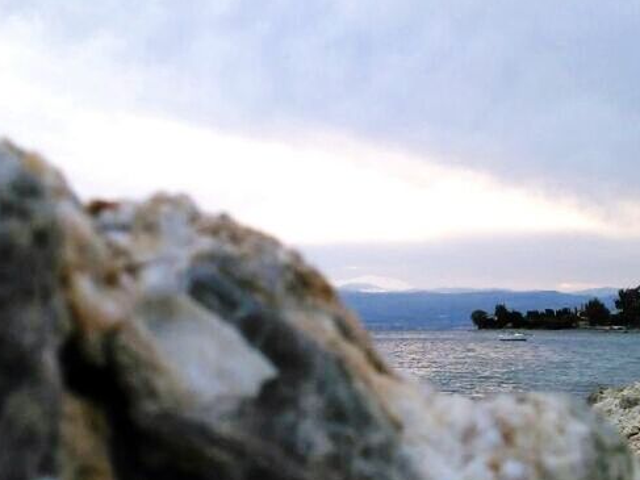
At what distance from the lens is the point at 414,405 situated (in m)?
4.27

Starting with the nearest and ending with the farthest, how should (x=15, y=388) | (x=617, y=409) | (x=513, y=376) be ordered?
(x=15, y=388) → (x=617, y=409) → (x=513, y=376)

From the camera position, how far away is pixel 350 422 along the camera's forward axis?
380 cm

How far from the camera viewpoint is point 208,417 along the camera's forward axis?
351 cm

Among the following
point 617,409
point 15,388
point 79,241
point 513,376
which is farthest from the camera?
point 513,376

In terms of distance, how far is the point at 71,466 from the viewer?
3149 mm

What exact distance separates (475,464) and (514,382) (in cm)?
5649

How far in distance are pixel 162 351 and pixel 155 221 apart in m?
0.80

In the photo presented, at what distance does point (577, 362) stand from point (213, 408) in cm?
8083

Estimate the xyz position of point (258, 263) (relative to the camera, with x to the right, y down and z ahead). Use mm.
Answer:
(-302, 119, 4118)

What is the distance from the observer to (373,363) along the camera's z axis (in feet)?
14.7

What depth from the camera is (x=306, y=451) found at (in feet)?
11.9

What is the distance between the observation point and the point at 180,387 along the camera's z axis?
3520mm

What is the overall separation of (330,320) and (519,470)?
1.20 metres

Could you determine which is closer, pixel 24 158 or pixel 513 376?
pixel 24 158

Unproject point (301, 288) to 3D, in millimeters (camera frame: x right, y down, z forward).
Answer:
(-95, 249, 4278)

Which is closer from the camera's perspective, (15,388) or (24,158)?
(15,388)

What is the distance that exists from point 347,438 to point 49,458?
131 centimetres

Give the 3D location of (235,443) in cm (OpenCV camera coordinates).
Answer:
(-35, 85, 352)

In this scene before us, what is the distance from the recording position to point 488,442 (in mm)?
4295

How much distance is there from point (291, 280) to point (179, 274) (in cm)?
62

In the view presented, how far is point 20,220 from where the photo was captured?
3.13 meters

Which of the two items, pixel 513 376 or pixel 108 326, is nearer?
pixel 108 326
